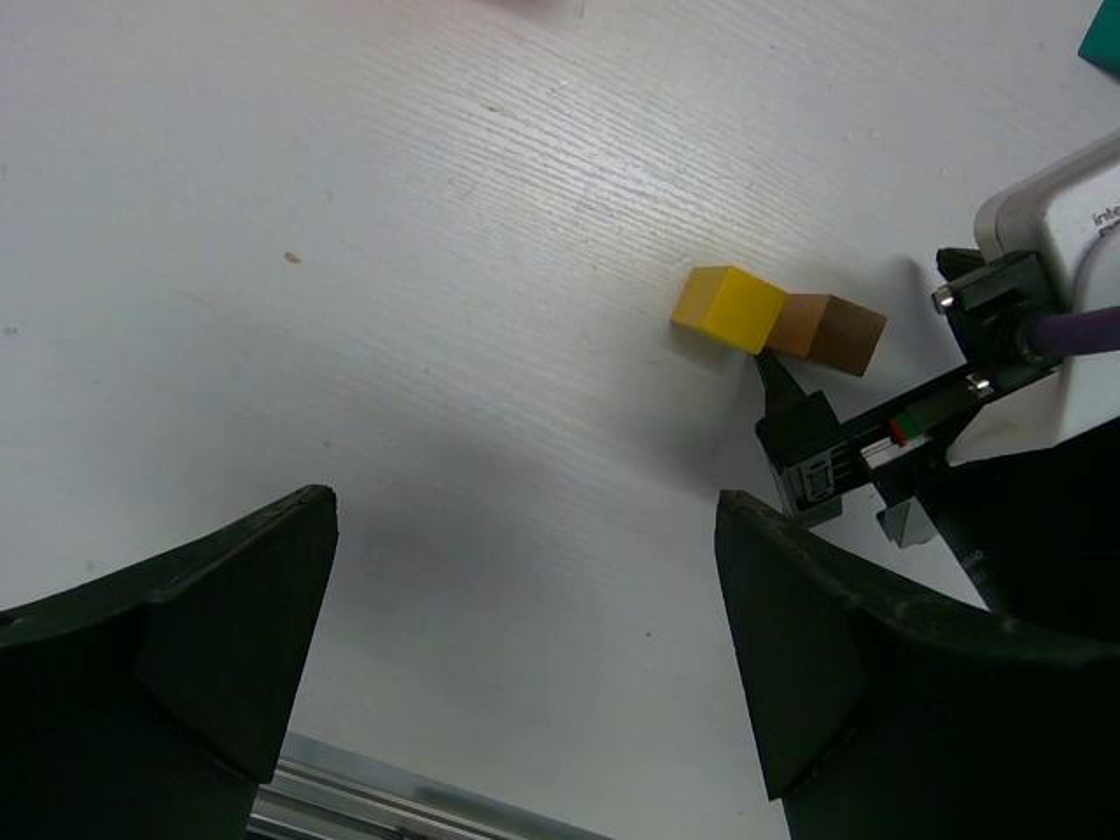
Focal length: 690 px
To tow the brown block at pixel (830, 331) closer to the centre of the photo, which side of it should the rope be tied to, right or left? Answer in JSON. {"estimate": "left"}
If the photo were flipped vertically, which side would the brown block at pixel (830, 331) be on, left or right? Answer in JSON. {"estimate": "right"}
